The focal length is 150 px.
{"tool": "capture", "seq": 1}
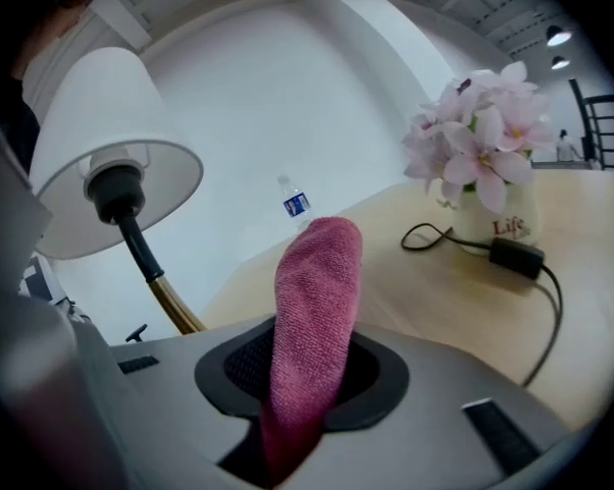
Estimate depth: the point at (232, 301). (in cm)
38.6
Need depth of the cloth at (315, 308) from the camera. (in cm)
7.7
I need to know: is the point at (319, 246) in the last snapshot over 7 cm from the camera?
Yes.
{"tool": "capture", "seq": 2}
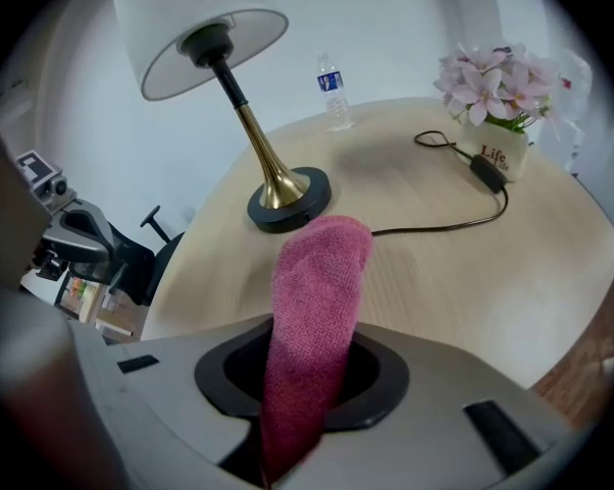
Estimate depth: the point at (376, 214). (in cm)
17.1
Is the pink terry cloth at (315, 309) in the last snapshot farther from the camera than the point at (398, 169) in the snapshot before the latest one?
No.
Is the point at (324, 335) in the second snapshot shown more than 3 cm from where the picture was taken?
Yes.
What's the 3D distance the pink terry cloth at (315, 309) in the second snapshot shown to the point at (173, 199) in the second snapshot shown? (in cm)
153.5
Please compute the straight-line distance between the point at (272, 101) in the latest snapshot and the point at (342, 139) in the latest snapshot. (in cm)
58.1
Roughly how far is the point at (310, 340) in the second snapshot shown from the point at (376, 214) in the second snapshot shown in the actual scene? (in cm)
15.5
